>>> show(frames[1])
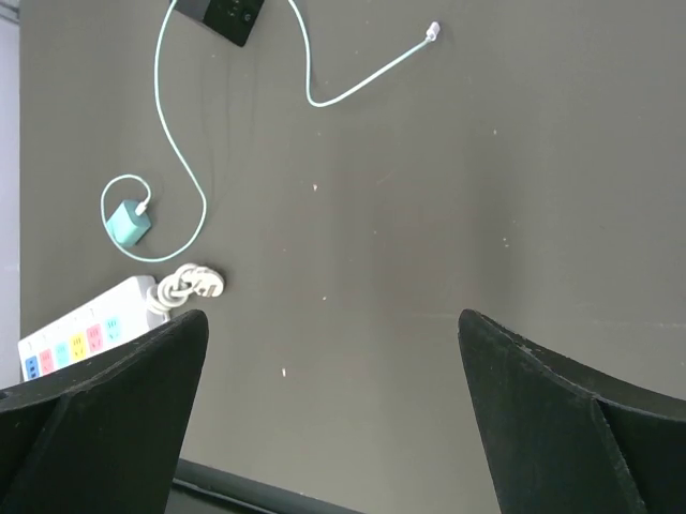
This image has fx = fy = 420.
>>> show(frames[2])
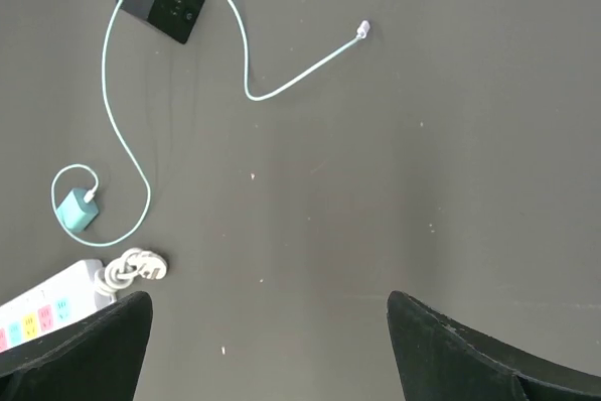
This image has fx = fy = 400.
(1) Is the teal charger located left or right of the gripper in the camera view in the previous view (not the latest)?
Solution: left
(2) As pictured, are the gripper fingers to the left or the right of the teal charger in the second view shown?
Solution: right
